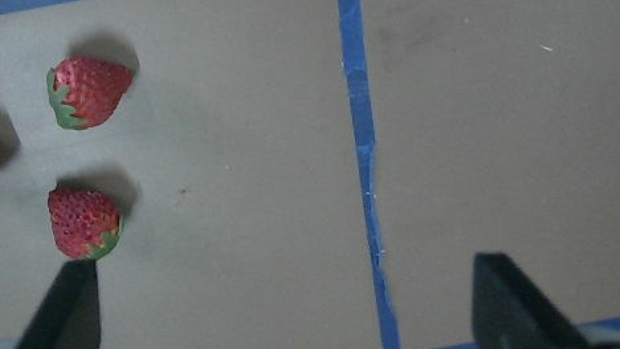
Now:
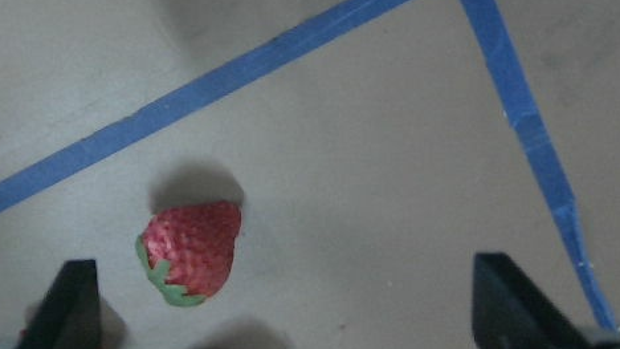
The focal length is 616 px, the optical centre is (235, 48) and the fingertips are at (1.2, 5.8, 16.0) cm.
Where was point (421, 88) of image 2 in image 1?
[289, 26]
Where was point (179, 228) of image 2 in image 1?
[83, 68]
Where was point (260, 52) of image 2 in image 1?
out of view
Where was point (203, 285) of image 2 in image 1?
[88, 114]
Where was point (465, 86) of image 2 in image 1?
[320, 34]
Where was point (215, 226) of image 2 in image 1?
[110, 77]
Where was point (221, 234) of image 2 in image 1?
[113, 84]
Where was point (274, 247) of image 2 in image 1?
[149, 113]
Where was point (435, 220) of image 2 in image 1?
[271, 128]
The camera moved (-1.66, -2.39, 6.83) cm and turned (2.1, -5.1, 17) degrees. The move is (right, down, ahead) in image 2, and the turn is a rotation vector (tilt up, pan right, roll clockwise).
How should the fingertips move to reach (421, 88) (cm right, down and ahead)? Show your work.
Match in image 1: (289, 26)
Lens distortion: small
With the camera's turn undone = (289, 26) rotated by (-2.1, 5.1, -17) degrees = (338, 25)
Parallax in x = 338 - 421 = -83 px
Pixels from centre = 338 - 235 = 103 px
Depth = (focal length · move right - pixels from centre · move ahead) / parallax = (616 · (-1.66) - 103 · 6.83) / (-83) = (-1022.56 - 703.49) / (-83) = -1726.05 / (-83) = 20.8 cm
Right of the camera = (x - centre x) · depth / focal length = (421 - 235) · 20.8 / 616 = 6.3 cm
Down from the camera = (y - centre y) · depth / focal length = (88 - 48) · 20.8 / 616 = 1.4 cm
Offset = (right, down, depth) - fingertips = (6.3, 1.4, 20.8) - (1.2, 5.8, 16.0) = (5.1, -4.4, 4.8) cm
Between the fingers? no
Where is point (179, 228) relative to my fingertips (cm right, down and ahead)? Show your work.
Match in image 1: (83, 68)
Lens distortion: small
With the camera's turn undone = (83, 68) rotated by (-2.1, 5.1, -17) degrees = (154, 125)
Parallax in y = 125 - 228 = -103 px
Pixels from centre = 125 - 48 = 77 px
Depth = (focal length · move down - pixels from centre · move ahead) / parallax = (616 · (-2.39) - 77 · 6.83) / (-103) = (-1472.24 - 525.91) / (-103) = -1998.15 / (-103) = 19.4 cm
Right of the camera = (x - centre x) · depth / focal length = (179 - 235) · 19.4 / 616 = -1.8 cm
Down from the camera = (y - centre y) · depth / focal length = (228 - 48) · 19.4 / 616 = 5.7 cm
Offset = (right, down, depth) - fingertips = (-1.8, 5.7, 19.4) - (1.2, 5.8, 16.0) = (-3.0, -0.1, 3.4) cm
Between the fingers? no
